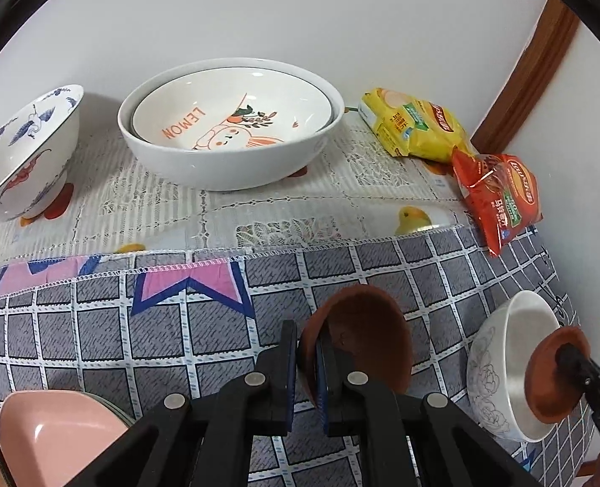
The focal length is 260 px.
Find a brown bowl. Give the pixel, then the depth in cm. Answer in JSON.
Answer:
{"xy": [371, 340], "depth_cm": 12.4}

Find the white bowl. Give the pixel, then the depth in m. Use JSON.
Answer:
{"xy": [501, 362], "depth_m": 0.110}

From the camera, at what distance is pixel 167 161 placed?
0.14 m

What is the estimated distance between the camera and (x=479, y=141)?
45.3 centimetres

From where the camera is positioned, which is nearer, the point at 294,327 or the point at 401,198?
the point at 294,327

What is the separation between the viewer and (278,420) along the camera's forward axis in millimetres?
59

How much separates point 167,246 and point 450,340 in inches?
8.93

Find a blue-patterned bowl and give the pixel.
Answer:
[21,151]

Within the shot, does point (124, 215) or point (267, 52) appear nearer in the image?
point (124, 215)

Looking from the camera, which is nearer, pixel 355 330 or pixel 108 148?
pixel 355 330

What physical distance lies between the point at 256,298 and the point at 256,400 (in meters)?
0.10

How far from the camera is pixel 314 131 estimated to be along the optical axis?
21.7 cm

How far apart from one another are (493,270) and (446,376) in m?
0.14

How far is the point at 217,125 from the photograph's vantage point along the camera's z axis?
0.24 metres

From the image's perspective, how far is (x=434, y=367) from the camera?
0.16 metres

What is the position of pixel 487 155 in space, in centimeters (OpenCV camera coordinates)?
(22.5, -11.2, 24.1)

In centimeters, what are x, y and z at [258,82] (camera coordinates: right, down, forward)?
(-4.7, -18.3, 25.1)

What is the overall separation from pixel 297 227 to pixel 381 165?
0.472 feet

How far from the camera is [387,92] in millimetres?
281

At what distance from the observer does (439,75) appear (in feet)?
1.06
